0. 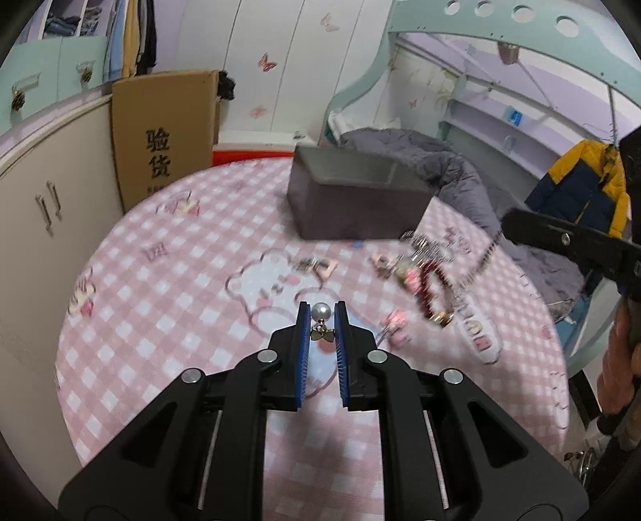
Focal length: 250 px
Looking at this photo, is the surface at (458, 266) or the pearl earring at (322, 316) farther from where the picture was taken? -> The surface at (458, 266) is the farther one.
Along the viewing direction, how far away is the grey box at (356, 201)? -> The camera is 0.227 m from the grey box at (356, 201).
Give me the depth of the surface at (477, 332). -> The camera is 0.197 m from the surface at (477, 332).
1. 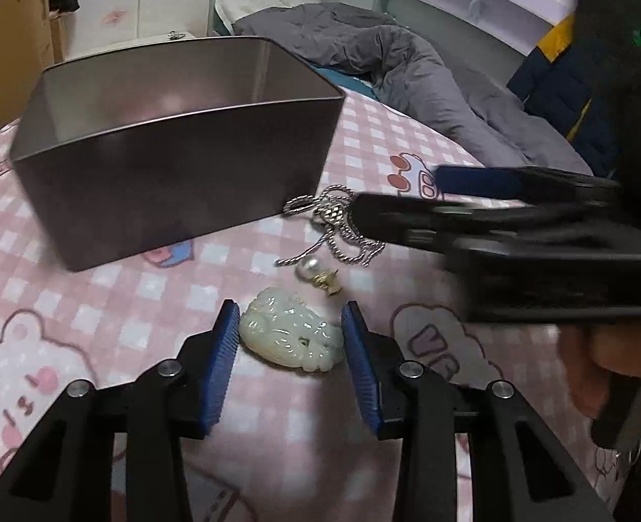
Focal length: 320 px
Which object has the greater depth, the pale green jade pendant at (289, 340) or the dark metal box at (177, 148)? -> The pale green jade pendant is more distant.
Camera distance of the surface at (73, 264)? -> 0.111 m from the camera.
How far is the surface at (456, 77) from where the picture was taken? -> About 1.041 m.
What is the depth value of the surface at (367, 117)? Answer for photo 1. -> It's roughly 0.260 m from the lens.
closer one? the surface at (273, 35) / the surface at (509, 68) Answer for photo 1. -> The surface at (273, 35), it seems.
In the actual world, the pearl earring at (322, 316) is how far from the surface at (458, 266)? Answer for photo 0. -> I'd say 0.218 m.
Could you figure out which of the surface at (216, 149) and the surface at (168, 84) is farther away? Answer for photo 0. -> My answer is the surface at (216, 149).
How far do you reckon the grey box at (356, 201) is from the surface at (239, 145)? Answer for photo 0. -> Looks like 1.296 m.
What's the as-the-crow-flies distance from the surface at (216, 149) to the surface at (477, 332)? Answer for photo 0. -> Just about 1.406 m.
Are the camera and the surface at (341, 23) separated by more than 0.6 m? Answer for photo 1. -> Yep
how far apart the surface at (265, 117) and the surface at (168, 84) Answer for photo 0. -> About 0.932 m, straight-line.
